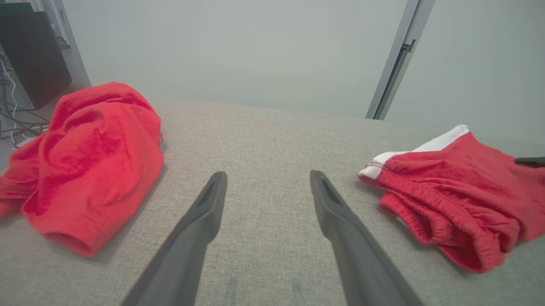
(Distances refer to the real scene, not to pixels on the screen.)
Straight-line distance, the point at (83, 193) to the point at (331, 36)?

approx. 651 mm

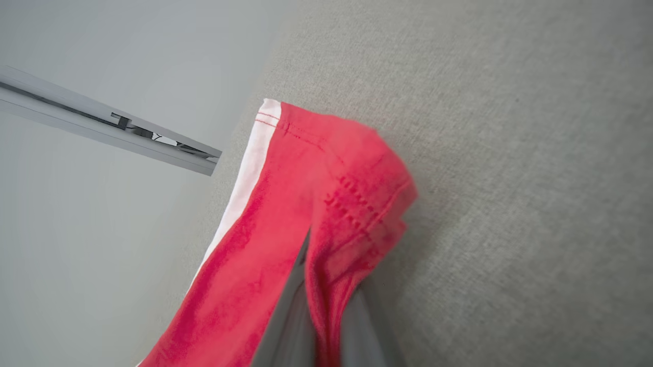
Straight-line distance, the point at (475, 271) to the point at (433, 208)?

approx. 27 mm

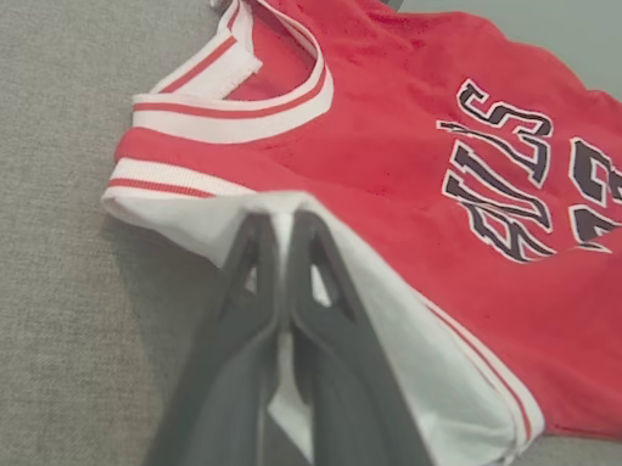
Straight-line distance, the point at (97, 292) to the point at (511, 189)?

approx. 198 mm

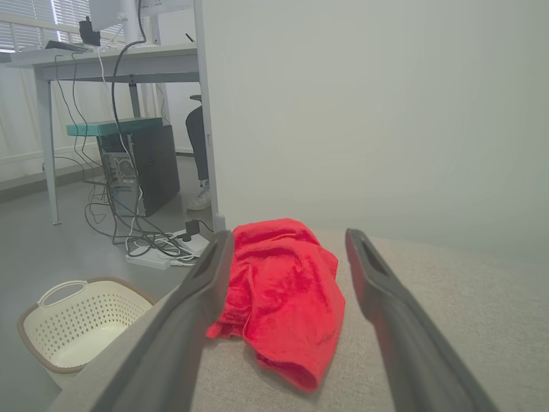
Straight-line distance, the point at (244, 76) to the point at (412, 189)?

approx. 548 mm

